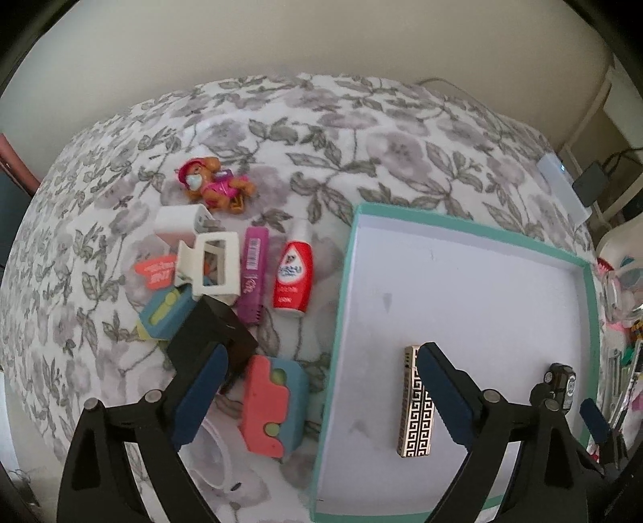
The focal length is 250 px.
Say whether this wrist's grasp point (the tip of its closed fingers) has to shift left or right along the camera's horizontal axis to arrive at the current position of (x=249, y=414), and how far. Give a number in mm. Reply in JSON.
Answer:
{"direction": "left", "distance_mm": 46}

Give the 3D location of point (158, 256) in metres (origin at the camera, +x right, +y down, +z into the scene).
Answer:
(-0.157, -0.019, 0.203)

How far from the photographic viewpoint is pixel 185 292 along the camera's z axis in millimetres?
170

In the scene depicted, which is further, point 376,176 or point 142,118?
point 142,118

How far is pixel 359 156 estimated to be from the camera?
23.4 cm

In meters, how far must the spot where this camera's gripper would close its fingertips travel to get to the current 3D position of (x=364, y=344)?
0.052

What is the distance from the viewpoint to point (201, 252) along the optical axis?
0.167 meters

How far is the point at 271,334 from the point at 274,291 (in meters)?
0.033

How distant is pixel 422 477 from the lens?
0.130 meters

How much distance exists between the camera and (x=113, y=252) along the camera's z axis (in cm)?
20.8

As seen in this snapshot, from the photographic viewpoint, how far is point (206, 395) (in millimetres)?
81

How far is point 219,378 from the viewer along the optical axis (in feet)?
0.308

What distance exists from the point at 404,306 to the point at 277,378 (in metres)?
0.105

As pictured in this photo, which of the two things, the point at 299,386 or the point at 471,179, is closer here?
the point at 299,386

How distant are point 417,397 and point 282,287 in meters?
0.121

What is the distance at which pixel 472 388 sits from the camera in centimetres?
6.9

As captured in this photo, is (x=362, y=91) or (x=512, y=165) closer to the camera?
(x=512, y=165)

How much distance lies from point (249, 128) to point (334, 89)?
0.485 ft

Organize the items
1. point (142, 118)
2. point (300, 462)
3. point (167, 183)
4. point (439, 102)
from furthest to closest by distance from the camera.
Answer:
point (142, 118) > point (439, 102) > point (167, 183) > point (300, 462)

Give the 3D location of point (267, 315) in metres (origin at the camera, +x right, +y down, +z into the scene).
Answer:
(-0.040, 0.029, 0.183)

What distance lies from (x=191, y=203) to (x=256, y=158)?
84mm

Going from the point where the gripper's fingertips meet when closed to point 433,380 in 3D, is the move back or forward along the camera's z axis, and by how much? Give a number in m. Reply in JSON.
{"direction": "back", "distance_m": 0.041}

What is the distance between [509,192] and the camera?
8.67 inches

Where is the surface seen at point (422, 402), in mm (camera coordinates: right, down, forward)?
(69, 85, 141)

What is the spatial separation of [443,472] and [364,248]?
19.8 centimetres

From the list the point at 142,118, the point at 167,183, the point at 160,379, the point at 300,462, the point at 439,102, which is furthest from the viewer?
the point at 142,118

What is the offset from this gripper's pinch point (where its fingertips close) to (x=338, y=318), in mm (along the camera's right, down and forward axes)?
(12, -9, 18)
